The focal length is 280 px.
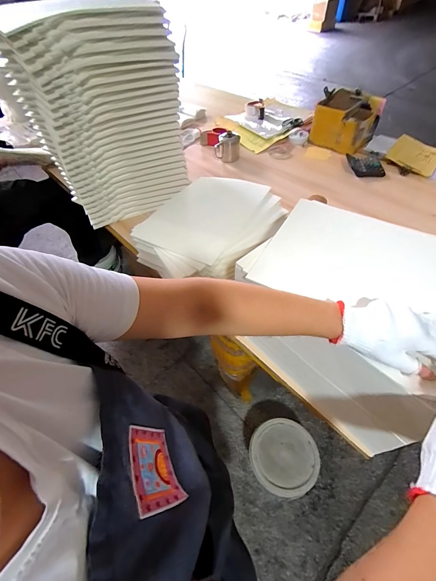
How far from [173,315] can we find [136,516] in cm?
19.6

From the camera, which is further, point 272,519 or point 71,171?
point 272,519

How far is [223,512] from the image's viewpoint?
1.584 feet

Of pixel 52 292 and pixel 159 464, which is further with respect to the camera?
pixel 159 464

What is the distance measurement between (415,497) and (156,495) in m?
0.260

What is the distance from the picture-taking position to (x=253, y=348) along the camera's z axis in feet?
2.200

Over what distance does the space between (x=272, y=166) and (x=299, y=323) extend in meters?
1.069

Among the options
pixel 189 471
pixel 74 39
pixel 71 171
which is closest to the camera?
pixel 189 471

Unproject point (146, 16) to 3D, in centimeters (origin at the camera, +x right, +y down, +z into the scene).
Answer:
(-17.9, -68.1, 68.3)

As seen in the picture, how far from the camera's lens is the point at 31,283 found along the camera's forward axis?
0.745 ft

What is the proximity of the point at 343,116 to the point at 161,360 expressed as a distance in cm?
143.3

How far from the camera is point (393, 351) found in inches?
14.23

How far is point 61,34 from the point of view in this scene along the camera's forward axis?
1.948 feet

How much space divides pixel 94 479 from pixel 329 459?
1.357 metres

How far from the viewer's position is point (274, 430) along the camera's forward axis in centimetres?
111.9

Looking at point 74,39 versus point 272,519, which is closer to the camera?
point 74,39

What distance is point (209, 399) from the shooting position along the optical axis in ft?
4.760

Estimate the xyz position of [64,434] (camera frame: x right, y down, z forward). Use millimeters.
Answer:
(-123, 116, 221)

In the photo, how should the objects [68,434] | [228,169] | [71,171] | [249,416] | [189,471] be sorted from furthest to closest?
1. [249,416]
2. [228,169]
3. [71,171]
4. [189,471]
5. [68,434]

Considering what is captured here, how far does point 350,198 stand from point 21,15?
1167mm

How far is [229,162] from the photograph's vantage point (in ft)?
4.189

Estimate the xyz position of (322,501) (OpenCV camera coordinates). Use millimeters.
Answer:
(433, 880, 1187)

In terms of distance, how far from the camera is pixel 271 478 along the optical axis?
3.389 feet
